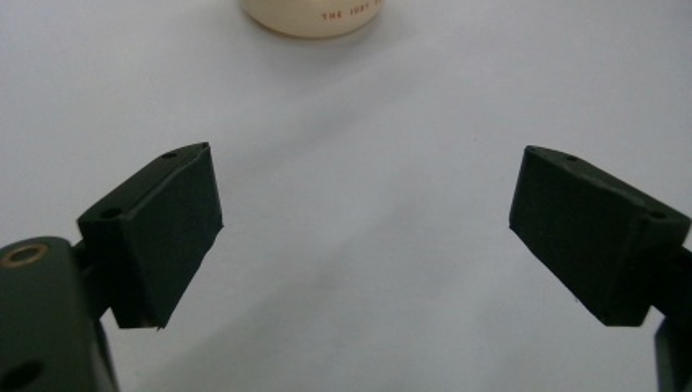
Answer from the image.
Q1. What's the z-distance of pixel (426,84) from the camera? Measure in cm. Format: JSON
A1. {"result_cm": 21.7}

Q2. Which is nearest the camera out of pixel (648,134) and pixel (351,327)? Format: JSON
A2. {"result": "pixel (351,327)"}

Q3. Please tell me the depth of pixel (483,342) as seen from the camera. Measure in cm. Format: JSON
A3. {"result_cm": 14.1}

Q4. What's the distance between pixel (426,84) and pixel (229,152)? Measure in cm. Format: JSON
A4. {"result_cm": 12.4}

